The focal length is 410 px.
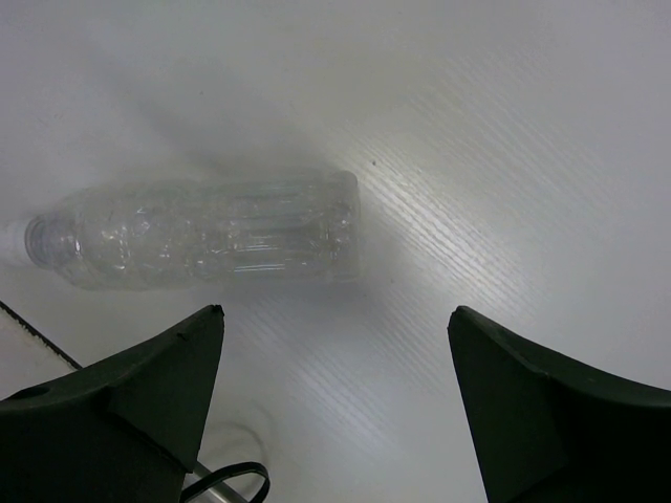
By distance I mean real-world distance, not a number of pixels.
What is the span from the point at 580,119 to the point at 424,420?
0.218 m

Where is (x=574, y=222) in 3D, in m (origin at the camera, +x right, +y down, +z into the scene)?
(0.146, -0.022, 0.259)

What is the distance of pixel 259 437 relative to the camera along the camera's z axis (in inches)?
11.21

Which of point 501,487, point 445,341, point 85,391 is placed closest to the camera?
point 85,391

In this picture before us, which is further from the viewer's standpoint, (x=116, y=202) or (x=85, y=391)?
(x=116, y=202)

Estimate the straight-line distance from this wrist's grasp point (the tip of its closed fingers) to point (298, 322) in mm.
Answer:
130

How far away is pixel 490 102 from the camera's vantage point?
0.830 feet

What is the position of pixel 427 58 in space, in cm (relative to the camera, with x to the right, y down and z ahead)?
(5.2, -12.2, 25.1)

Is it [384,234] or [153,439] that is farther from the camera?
[384,234]

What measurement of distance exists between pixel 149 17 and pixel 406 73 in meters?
0.164

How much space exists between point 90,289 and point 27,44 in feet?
0.527

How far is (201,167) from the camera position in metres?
0.265

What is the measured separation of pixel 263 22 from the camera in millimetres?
252

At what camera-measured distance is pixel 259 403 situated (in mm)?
282

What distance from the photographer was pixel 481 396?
0.386 ft

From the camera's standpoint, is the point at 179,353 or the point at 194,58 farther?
the point at 194,58

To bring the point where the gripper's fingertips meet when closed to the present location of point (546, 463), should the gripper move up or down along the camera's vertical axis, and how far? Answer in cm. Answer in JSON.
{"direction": "down", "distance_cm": 2.0}

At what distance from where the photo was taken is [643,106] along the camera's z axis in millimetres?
250

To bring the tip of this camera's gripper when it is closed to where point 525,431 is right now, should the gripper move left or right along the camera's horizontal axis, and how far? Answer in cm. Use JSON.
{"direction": "right", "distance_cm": 4.4}

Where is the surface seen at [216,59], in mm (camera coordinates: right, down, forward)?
(-79, -124, 256)

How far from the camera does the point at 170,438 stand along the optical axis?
0.331 ft

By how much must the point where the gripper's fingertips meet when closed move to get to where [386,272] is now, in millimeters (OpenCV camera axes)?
(31, -11, 119)

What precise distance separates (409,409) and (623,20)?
0.905ft

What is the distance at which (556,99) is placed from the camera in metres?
0.251

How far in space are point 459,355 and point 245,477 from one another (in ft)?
0.727

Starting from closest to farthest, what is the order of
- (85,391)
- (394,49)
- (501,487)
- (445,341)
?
(85,391) < (501,487) < (394,49) < (445,341)

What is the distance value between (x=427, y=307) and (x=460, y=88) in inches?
5.47
